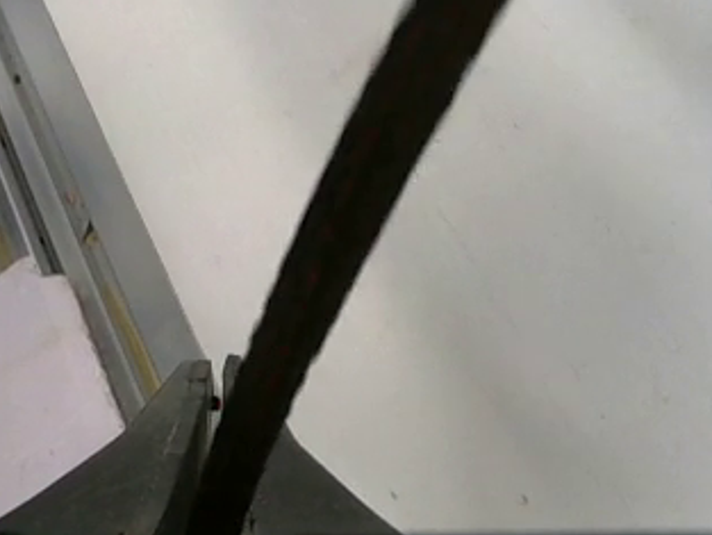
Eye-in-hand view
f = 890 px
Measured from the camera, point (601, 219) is 286 mm away.
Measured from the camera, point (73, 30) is 362 mm away.
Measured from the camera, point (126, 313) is 320 mm away.
